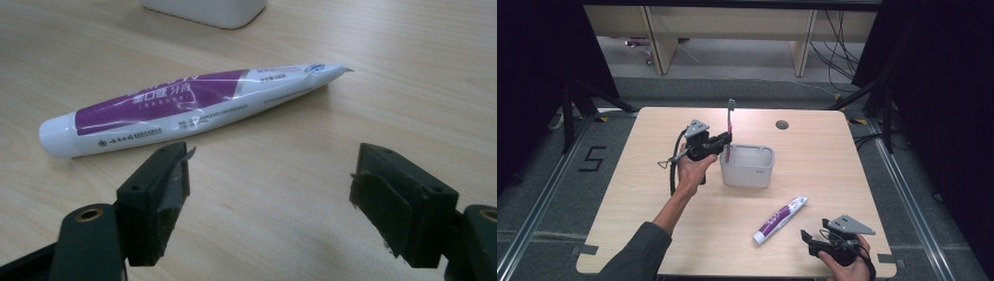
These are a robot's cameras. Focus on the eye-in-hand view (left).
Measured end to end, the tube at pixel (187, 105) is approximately 18.8 cm.
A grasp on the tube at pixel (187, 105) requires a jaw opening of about 3.6 cm.
